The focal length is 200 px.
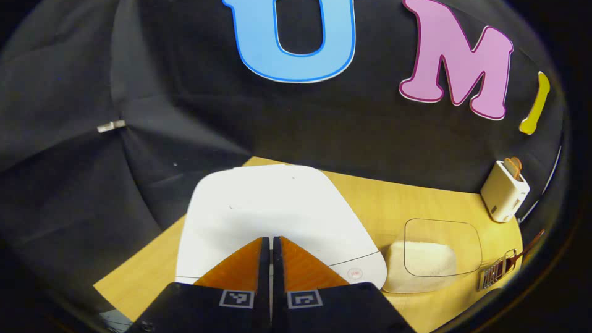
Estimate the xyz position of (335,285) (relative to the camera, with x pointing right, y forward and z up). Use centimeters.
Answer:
(2.2, 8.5, -7.0)

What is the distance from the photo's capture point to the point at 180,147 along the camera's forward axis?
0.631m

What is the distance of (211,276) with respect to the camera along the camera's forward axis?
0.282ft

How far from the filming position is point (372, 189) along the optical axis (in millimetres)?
593

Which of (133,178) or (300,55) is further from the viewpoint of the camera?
(133,178)

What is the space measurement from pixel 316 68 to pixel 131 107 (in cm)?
61.4

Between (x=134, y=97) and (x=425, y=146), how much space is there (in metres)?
0.931

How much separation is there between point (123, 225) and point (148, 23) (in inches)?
32.97

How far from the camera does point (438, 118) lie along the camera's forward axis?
1.317 ft

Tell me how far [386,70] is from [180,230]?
0.622m

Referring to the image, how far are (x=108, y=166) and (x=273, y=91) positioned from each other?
630 millimetres

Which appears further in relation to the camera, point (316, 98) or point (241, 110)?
point (241, 110)

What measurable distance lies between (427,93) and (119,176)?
98.3 cm

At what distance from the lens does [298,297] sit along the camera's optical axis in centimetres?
7.0

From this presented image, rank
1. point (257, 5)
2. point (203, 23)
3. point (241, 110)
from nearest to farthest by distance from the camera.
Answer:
point (257, 5) < point (203, 23) < point (241, 110)

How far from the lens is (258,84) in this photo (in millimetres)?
463

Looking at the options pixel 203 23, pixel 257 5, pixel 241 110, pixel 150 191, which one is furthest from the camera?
pixel 150 191

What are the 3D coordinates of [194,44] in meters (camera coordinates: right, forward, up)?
(-0.270, 0.394, 0.378)

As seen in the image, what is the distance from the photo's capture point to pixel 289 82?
436mm

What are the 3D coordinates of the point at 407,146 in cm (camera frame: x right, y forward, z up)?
(31.6, 49.4, 5.6)

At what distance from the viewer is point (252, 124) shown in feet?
1.884

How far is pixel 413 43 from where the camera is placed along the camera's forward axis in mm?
294

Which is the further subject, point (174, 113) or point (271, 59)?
point (174, 113)
